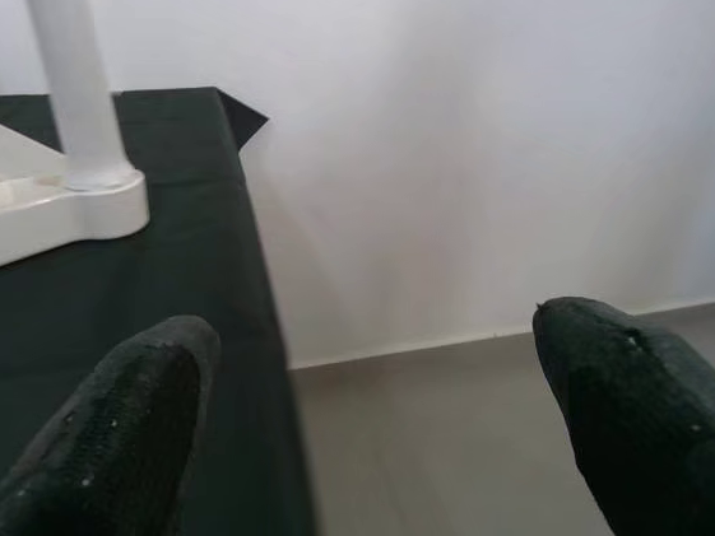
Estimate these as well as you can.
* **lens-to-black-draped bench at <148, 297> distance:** 29 cm
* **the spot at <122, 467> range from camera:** 6 cm
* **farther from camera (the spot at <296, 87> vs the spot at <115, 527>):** the spot at <296, 87>
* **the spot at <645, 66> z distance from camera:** 90 cm
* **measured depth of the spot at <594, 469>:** 8 cm
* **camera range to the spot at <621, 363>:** 7 cm
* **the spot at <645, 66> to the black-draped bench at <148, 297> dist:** 94 cm
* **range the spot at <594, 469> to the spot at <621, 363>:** 2 cm
